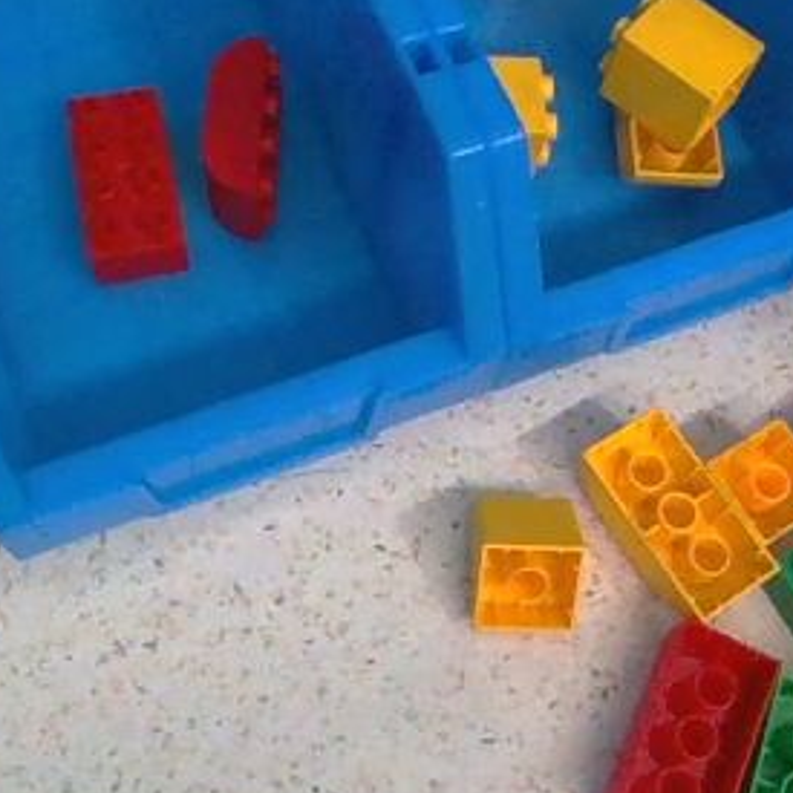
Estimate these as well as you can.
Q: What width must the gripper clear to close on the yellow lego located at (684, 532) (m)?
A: Around 0.036 m across.
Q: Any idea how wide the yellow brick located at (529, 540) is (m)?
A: About 0.033 m.
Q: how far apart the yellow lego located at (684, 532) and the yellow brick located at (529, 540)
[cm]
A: Best guess: 5.1 cm.
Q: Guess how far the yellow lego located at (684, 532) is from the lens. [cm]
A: 35.0 cm or so.
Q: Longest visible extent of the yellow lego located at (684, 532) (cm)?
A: Estimated 6.3 cm.
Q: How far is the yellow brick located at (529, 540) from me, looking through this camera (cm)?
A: The camera is 33.8 cm from the yellow brick located at (529, 540).
